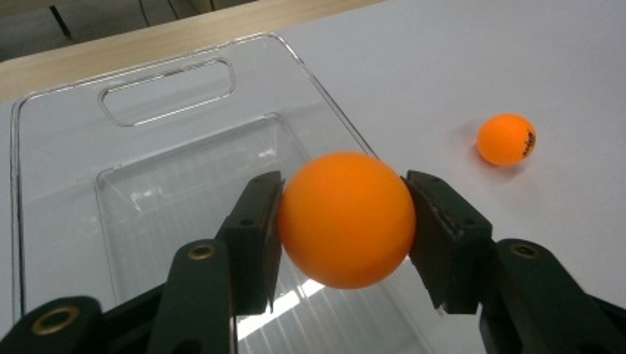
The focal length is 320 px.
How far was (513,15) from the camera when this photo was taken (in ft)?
1.248

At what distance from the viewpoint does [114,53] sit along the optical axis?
352 millimetres

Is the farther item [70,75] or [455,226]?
[70,75]

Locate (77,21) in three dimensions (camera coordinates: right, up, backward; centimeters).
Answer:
(-110.0, 72.7, -148.2)

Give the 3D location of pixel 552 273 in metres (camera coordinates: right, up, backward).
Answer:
(0.044, -0.018, -0.059)

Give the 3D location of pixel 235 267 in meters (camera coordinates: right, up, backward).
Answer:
(-0.018, -0.021, -0.073)

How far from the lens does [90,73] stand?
334 millimetres

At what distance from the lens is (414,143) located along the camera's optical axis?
10.58 inches

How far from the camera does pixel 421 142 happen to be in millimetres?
270

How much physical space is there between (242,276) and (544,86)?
0.361m

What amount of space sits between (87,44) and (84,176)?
20.9cm

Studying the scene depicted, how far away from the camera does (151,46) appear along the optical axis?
1.187ft

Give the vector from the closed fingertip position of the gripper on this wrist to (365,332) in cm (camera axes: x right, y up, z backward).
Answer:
(2.1, -8.5, -7.6)

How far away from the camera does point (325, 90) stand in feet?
0.970

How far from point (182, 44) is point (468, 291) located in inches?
15.30

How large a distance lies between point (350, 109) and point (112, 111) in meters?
0.207

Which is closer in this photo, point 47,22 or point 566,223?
point 566,223

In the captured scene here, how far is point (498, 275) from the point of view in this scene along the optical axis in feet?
0.209

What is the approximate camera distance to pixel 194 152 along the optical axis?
25.5 centimetres

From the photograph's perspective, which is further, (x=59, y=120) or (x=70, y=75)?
(x=70, y=75)

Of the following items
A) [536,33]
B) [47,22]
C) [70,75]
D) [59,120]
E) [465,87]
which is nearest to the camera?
[59,120]

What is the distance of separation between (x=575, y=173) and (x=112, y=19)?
182.5 centimetres

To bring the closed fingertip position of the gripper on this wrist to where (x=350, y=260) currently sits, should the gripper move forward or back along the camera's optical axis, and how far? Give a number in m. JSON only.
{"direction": "back", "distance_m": 0.037}

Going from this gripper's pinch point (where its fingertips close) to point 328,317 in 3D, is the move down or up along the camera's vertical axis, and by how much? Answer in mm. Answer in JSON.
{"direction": "down", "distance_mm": 78}

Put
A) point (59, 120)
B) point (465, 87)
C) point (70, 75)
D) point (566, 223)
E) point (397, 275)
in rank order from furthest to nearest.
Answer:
point (70, 75) > point (465, 87) > point (59, 120) > point (566, 223) > point (397, 275)

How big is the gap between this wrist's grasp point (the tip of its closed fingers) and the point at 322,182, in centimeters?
4.2

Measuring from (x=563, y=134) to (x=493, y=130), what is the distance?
0.096 m
